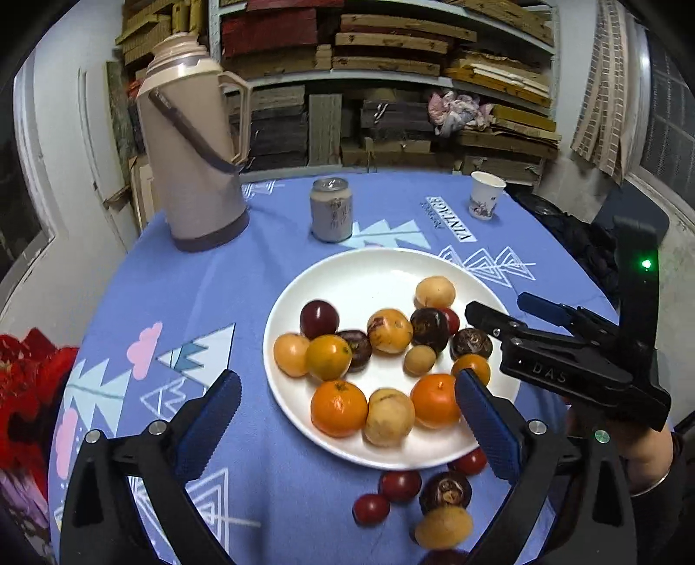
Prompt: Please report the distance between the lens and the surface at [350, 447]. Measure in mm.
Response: 183 mm.

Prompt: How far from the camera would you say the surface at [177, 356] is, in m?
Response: Roughly 0.260 m from the viewpoint.

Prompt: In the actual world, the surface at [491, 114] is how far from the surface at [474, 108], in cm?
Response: It's about 10.5 cm.

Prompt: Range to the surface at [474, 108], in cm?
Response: Close to 101.5 cm.

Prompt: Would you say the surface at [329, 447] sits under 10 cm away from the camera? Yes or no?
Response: no

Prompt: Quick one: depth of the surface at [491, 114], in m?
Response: 1.016 m.

